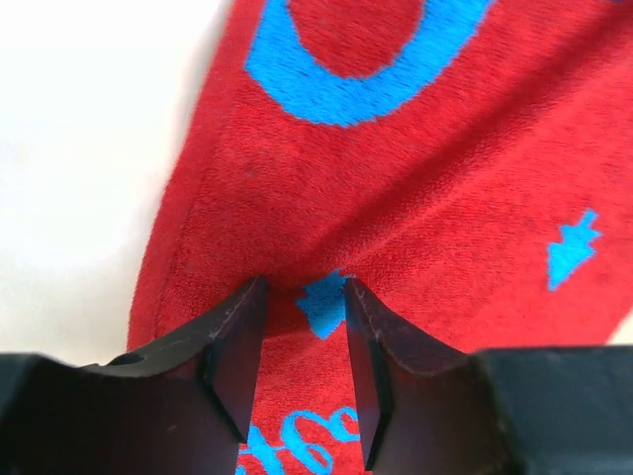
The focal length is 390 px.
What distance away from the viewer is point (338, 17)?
114 millimetres

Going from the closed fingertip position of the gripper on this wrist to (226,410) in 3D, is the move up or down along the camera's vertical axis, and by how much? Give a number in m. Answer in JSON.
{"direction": "down", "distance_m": 0.028}

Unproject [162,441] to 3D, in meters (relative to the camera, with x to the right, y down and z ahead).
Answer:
(-0.029, 0.036, 0.070)

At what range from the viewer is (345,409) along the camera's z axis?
0.589 feet

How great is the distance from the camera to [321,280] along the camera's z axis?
5.67 inches

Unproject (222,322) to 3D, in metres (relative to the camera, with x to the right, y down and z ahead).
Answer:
(-0.027, 0.022, 0.108)

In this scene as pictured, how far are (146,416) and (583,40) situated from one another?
0.525ft

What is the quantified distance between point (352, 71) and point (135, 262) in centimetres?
9.7

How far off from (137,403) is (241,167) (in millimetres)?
80

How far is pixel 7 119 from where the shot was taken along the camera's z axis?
10.8cm

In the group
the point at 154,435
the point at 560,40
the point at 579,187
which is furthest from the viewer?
the point at 579,187

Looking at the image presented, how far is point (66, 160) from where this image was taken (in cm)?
11.6

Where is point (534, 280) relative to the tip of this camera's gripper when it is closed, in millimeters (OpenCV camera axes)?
(97, 0, 14)

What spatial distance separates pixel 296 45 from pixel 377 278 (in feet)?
0.276

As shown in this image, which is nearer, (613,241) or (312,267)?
(312,267)

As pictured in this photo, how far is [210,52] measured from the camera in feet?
0.375

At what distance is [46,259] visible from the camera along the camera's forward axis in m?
0.127

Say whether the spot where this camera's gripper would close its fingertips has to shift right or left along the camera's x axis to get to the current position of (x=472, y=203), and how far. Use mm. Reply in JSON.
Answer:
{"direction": "right", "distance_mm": 62}

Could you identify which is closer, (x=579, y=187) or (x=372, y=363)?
(x=372, y=363)

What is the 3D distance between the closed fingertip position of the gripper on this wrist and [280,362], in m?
0.036

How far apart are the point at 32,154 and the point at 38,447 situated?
10.1 cm

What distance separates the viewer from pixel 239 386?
0.111m

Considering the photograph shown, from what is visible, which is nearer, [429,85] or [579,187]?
[429,85]

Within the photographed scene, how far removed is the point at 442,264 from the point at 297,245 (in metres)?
0.057

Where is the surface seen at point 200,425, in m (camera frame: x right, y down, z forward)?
(-0.027, 0.041, 0.086)

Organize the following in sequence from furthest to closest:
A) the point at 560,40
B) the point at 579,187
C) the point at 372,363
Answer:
the point at 579,187 > the point at 560,40 > the point at 372,363

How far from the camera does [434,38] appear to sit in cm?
11.9
